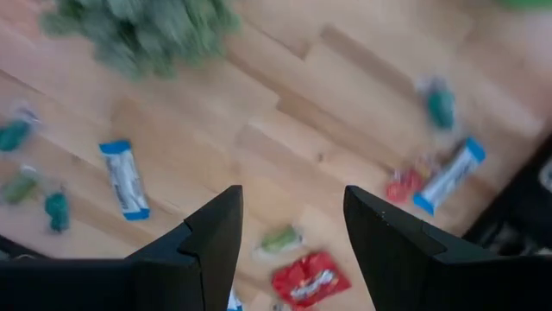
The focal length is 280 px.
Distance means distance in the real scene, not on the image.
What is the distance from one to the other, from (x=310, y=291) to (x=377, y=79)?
264mm

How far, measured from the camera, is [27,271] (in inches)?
1.39

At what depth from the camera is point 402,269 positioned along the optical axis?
0.224 feet

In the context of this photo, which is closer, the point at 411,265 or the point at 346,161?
the point at 411,265

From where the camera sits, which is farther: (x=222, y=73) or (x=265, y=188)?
(x=265, y=188)

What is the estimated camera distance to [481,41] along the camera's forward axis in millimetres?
286

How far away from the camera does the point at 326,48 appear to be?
28.8 cm

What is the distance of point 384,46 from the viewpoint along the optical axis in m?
0.29

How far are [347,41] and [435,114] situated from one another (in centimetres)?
12.3

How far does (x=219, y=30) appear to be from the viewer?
0.681 ft

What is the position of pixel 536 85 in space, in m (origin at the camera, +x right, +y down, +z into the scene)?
(0.279, -0.072, 0.297)

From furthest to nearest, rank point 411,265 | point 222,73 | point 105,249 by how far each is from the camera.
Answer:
point 105,249, point 222,73, point 411,265

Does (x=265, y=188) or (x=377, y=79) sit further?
(x=265, y=188)

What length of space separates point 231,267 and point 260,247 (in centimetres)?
26.9

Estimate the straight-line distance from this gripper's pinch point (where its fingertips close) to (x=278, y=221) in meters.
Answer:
0.23

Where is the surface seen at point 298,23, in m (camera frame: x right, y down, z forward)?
(0.024, -0.131, 0.282)

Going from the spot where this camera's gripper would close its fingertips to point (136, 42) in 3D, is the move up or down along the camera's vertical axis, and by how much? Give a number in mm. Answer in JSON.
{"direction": "up", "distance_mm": 91}

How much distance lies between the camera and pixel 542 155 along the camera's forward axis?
0.31 m

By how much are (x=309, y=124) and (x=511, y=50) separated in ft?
0.73

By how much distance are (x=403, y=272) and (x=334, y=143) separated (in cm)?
25.0

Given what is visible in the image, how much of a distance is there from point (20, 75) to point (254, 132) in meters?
0.25

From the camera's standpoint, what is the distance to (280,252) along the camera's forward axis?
1.131ft

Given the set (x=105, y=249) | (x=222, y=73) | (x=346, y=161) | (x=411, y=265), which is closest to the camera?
(x=411, y=265)

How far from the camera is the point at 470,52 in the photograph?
0.29m

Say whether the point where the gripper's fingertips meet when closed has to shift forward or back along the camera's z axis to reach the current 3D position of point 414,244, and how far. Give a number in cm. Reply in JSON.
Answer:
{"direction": "back", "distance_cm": 4.6}

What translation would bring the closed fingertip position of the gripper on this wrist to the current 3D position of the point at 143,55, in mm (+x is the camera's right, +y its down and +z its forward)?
(-100, -85, 81)

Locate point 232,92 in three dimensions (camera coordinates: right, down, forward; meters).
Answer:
(-0.045, -0.065, 0.298)
